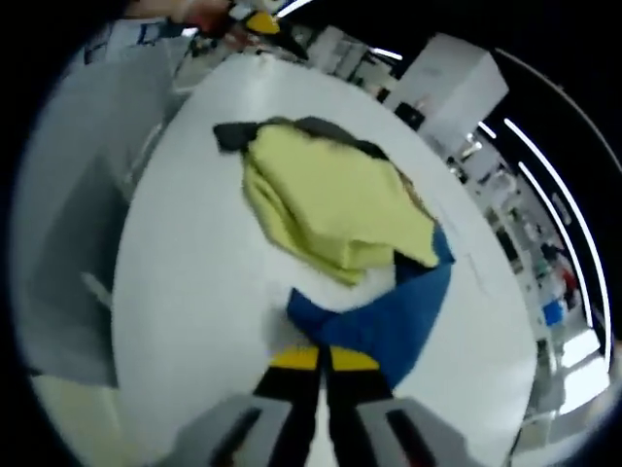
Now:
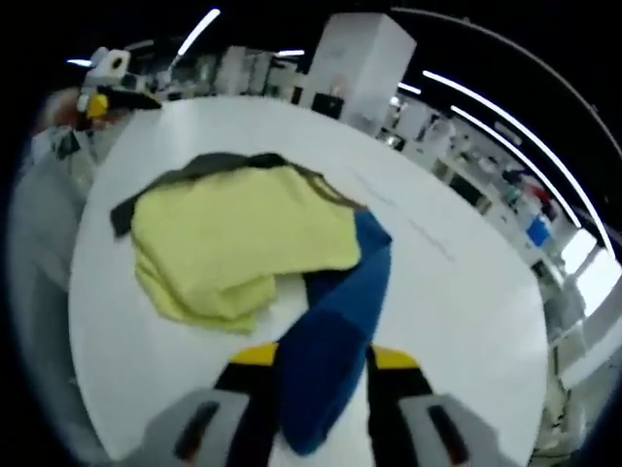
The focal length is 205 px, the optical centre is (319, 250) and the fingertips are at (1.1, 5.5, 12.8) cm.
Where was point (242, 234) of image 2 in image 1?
[356, 203]
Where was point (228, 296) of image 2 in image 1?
[352, 248]
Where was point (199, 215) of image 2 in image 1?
[319, 168]
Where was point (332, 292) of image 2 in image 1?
[414, 280]
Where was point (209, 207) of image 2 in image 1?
[327, 166]
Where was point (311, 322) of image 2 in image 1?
[396, 297]
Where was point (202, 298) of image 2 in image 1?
[333, 240]
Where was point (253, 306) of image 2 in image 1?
[367, 264]
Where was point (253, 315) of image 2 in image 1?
[360, 272]
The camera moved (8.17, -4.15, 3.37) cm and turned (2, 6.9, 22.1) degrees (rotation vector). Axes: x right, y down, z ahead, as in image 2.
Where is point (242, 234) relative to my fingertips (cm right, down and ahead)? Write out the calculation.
Match in image 1: (356, 203)
Lens distortion: too large to triangulate
Estimated depth ~ 22.8 cm
Right of the camera ~ -9.1 cm
Down from the camera ~ -1.9 cm
From the fingertips = (right, down, depth) - fingertips = (-9.1, -1.9, 22.8) - (1.1, 5.5, 12.8) = (-10.2, -7.4, 10.0) cm
Between the fingers? no
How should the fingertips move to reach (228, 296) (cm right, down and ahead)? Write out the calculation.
Match in image 1: (352, 248)
Lens distortion: too large to triangulate
Estimated depth ~ 15.3 cm
Right of the camera ~ -7.4 cm
Down from the camera ~ 3.7 cm
From the fingertips = (right, down, depth) - fingertips = (-7.4, 3.7, 15.3) - (1.1, 5.5, 12.8) = (-8.5, -1.8, 2.5) cm
Between the fingers? no
